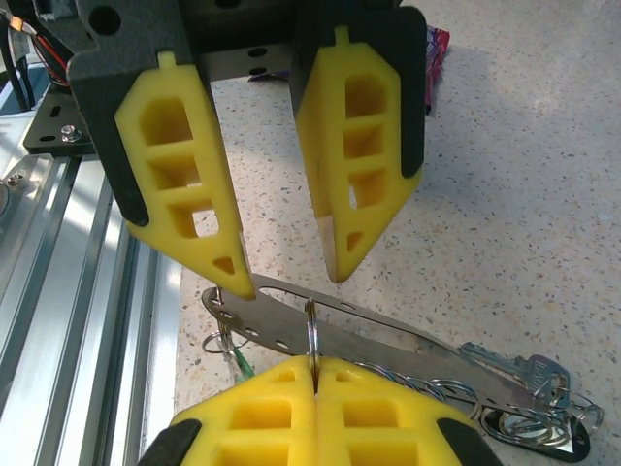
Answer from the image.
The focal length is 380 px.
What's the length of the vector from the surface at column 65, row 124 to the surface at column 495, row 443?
approximately 350 mm
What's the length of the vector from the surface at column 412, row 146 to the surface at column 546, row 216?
approximately 207 mm
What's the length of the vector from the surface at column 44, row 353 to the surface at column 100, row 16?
approximately 179 mm
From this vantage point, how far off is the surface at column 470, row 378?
approximately 185 mm
